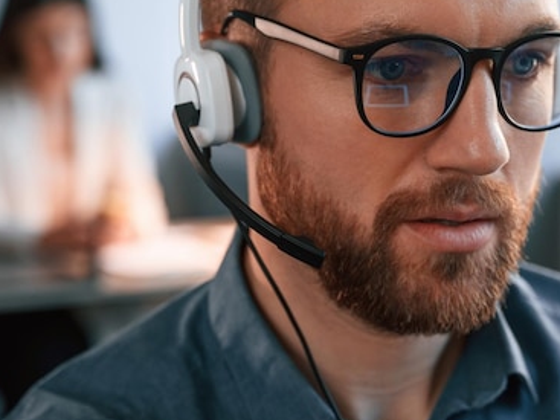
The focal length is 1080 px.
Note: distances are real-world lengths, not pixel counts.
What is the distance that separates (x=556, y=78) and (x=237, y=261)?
334 mm

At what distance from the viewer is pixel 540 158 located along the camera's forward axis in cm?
93

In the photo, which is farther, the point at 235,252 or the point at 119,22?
the point at 119,22

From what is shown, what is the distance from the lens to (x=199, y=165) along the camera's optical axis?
2.99ft

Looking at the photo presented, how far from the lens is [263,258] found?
1.00 meters

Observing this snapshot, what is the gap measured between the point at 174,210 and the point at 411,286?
296 cm

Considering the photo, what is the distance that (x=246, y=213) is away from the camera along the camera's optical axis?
882 millimetres

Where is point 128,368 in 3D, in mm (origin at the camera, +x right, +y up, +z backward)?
(-133, -139, -951)

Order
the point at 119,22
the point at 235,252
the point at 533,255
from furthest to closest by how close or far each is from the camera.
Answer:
the point at 119,22 > the point at 533,255 > the point at 235,252

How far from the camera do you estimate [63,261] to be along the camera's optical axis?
8.32ft

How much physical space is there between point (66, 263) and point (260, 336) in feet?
5.39

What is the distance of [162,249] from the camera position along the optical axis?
8.53 feet

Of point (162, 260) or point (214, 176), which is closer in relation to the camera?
point (214, 176)

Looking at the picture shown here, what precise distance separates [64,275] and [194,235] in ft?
1.32

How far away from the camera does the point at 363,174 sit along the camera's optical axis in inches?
34.0

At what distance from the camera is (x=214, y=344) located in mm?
979

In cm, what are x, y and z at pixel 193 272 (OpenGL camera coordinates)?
(-20, -14, -247)

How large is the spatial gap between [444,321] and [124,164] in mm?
2206

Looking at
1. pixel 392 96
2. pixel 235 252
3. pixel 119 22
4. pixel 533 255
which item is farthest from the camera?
pixel 119 22

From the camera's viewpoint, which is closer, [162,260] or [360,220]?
[360,220]

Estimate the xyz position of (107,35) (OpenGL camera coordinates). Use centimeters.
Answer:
(-59, 60, -370)

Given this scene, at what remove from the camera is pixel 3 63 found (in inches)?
110

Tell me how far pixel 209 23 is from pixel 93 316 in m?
1.77
